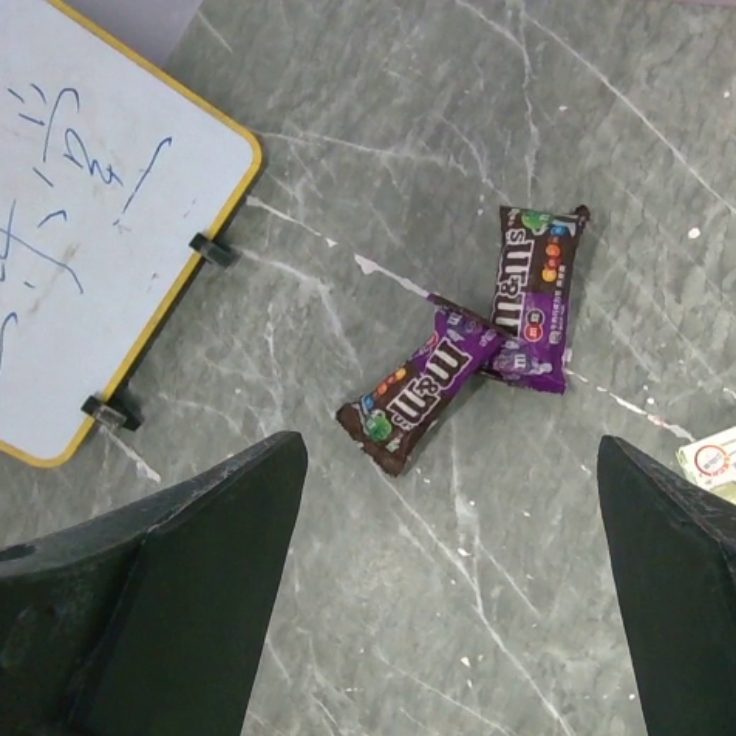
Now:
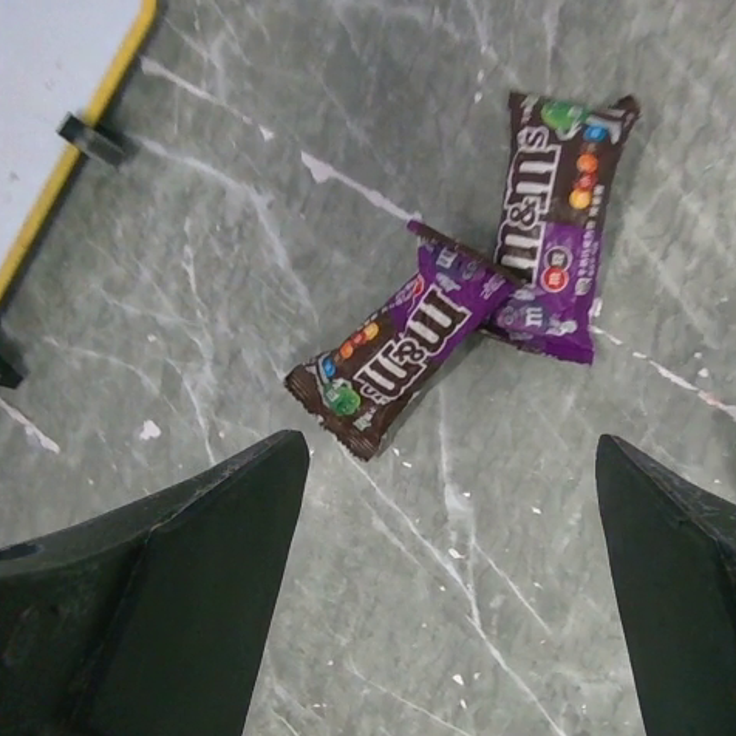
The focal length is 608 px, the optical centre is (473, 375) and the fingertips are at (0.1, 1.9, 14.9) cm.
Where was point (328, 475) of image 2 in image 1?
[367, 492]
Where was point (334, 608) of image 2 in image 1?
[366, 602]
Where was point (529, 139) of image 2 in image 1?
[513, 236]
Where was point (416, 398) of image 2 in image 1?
[434, 427]
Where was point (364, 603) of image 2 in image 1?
[390, 597]
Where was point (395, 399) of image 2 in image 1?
[417, 425]
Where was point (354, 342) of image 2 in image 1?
[388, 382]
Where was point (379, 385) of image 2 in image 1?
[405, 413]
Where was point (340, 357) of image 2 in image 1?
[377, 394]
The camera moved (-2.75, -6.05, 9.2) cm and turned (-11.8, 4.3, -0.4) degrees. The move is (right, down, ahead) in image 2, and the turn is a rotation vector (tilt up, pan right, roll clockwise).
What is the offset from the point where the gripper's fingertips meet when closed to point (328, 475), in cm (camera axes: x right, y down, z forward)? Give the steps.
In image 1: (367, 492)
Lens distortion: small
With the camera's turn undone = (367, 492) rotated by (11.8, -4.3, 0.4) degrees = (321, 365)
Parallax in y = 365 - 475 = -110 px
Pixels from centre = 365 - 375 = -10 px
Depth = (focal length * move down - pixels from centre * move ahead) / parallax = (608 * (-6.05) - (-10) * 9.2) / (-110) = (-3678.4 - (-92)) / (-110) = -3586.4 / (-110) = 32.6 cm
Right of the camera = (x - centre x) * depth / focal length = (328 - 473) * 32.6 / 608 = -7.8 cm
Down from the camera = (y - centre y) * depth / focal length = (475 - 375) * 32.6 / 608 = 5.4 cm
Offset = (right, down, depth) - fingertips = (-7.8, 5.4, 32.6) - (0.1, 1.9, 14.9) = (-7.9, 3.5, 17.7) cm
Between the fingers? no
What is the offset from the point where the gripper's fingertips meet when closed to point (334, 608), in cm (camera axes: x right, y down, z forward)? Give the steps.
In image 1: (366, 602)
Lens distortion: small
With the camera's turn undone = (366, 602) rotated by (11.8, -4.3, 0.4) degrees = (324, 469)
Parallax in y = 469 - 608 = -139 px
Pixels from centre = 469 - 375 = 94 px
Depth = (focal length * move down - pixels from centre * move ahead) / parallax = (608 * (-6.05) - 94 * 9.2) / (-139) = (-3678.4 - 864.8) / (-139) = -4543.2 / (-139) = 32.7 cm
Right of the camera = (x - centre x) * depth / focal length = (334 - 473) * 32.7 / 608 = -7.5 cm
Down from the camera = (y - centre y) * depth / focal length = (608 - 375) * 32.7 / 608 = 12.5 cm
Offset = (right, down, depth) - fingertips = (-7.5, 12.5, 32.7) - (0.1, 1.9, 14.9) = (-7.6, 10.6, 17.8) cm
Between the fingers? no
